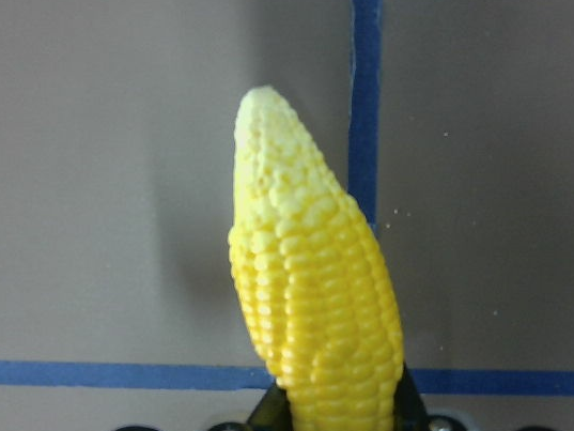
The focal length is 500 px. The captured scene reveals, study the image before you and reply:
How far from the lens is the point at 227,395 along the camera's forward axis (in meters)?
0.194

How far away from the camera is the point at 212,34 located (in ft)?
0.559

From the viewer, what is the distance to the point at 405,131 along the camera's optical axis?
6.78 inches

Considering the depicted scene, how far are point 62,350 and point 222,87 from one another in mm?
118

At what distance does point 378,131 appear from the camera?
173 mm

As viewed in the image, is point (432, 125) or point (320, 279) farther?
point (432, 125)

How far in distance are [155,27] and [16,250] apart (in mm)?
98

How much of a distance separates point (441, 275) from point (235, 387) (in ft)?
0.294

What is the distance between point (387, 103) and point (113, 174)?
0.101m

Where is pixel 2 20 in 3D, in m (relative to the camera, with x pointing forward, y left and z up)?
(0.173, 0.099, 0.068)

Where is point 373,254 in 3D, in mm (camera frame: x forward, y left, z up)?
(135, -24, -11)

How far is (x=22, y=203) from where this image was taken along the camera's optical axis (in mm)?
185

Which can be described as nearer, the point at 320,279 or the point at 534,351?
the point at 320,279

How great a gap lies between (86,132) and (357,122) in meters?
0.097

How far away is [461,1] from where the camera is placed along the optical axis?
0.164 m

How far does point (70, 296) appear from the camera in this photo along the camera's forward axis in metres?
0.190

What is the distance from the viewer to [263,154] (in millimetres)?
137

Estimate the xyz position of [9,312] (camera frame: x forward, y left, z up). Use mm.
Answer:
(193, 106, -37)

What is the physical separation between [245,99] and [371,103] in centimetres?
4.7

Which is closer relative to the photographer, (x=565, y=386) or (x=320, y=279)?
(x=320, y=279)

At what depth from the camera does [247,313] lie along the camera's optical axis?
138 mm
